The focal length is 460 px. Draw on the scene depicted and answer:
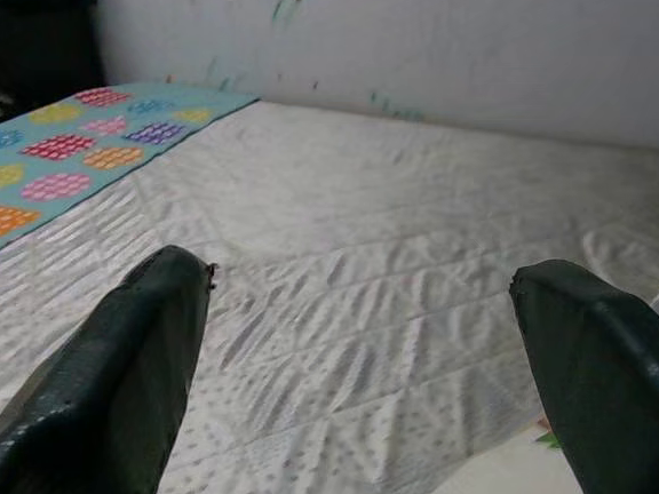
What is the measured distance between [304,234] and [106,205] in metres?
0.38

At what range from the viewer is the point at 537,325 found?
0.305ft

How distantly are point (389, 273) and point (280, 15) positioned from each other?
964 millimetres

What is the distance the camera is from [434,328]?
0.61 metres

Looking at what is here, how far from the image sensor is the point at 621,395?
67 millimetres

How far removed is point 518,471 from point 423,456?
0.470ft

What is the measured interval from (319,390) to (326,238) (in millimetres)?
318

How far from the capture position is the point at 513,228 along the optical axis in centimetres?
83.7

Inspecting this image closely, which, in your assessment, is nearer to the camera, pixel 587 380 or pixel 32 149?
pixel 587 380

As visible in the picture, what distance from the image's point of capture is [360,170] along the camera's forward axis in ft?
3.34

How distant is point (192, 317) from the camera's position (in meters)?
0.09

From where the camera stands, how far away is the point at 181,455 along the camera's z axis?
1.445 feet

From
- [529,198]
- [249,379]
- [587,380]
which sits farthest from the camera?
[529,198]

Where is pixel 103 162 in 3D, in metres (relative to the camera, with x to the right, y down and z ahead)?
(-0.492, -0.182, 1.019)

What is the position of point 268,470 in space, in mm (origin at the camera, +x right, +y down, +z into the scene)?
(-57, 208, 432)

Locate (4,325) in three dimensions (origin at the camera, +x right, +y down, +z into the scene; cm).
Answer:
(-41.1, 9.9, 58.7)

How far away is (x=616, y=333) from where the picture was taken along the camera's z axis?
69 mm

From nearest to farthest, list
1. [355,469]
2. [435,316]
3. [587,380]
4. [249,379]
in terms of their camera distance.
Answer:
[587,380]
[355,469]
[249,379]
[435,316]

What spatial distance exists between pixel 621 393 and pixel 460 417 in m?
0.46

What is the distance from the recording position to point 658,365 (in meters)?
0.06

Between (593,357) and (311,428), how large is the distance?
1.435 ft

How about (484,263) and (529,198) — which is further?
(529,198)
